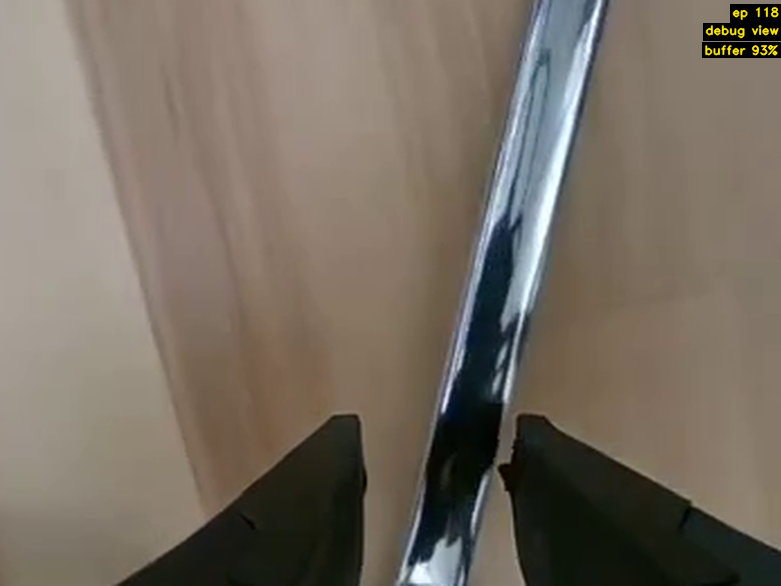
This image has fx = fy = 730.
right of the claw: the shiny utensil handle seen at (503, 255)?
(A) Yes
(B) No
(A)
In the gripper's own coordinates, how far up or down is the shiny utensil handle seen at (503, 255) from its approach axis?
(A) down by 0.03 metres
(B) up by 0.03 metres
(B)
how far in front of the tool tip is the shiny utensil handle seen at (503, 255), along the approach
0.02 metres
